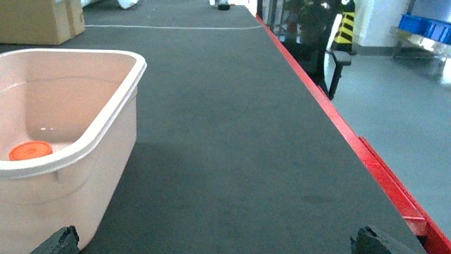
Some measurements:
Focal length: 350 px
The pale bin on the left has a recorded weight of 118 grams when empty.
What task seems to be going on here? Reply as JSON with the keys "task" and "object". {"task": "picking from or placing into a bin", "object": "orange round item"}
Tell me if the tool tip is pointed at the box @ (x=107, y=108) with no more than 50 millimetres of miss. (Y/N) N
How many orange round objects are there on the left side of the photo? There is one.
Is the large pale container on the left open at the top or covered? It is open at the top.
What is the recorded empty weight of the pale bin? The recorded empty weight of the pale bin is 118 grams.
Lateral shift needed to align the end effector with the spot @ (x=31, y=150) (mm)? left 189
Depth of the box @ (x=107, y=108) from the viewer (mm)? 346
